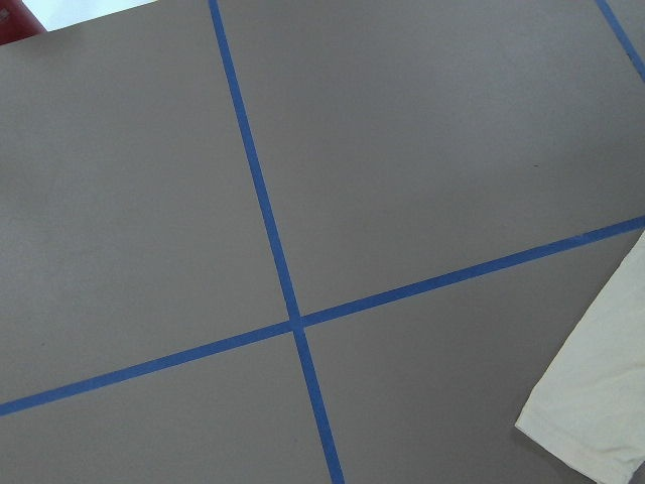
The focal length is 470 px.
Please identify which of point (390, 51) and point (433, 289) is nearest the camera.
Point (433, 289)

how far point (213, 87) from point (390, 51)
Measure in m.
0.191 m

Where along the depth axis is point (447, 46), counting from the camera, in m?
0.491 m

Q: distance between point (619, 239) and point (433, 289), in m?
0.174 m

